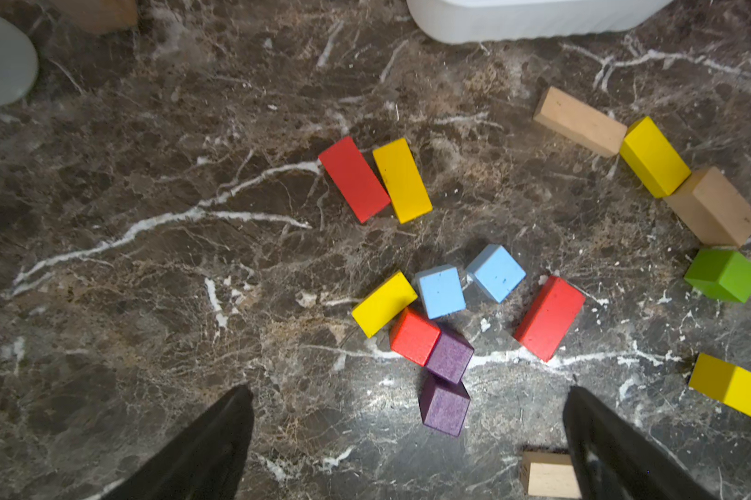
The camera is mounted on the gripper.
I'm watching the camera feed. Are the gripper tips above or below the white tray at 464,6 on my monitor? below
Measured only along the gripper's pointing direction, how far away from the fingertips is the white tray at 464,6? ~0.182 m
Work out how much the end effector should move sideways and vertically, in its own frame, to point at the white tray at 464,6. right by 0.037 m, up by 0.118 m
